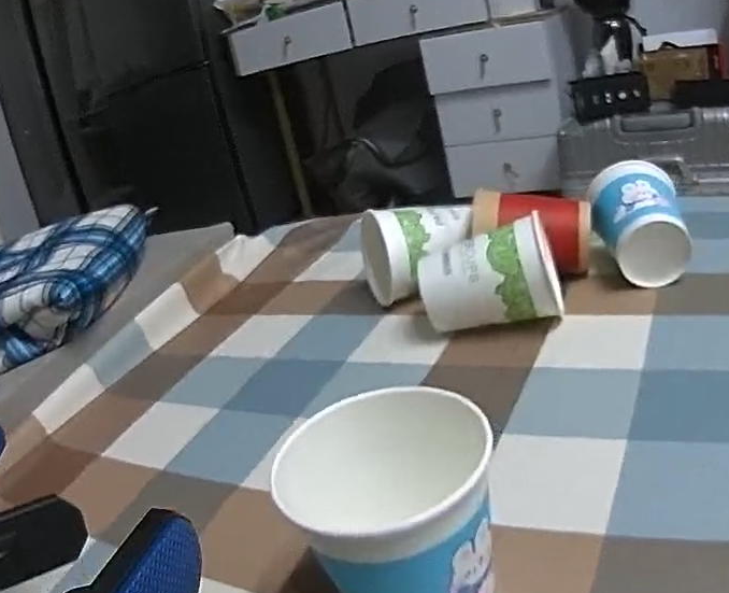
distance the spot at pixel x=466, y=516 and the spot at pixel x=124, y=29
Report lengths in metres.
Around 2.295m.
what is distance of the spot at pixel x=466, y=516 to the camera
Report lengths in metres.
Around 0.185m.
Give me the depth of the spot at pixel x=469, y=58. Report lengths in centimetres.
Around 166.6cm.
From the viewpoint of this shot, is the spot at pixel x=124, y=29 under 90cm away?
Nope.
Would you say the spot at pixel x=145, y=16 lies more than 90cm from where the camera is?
Yep.
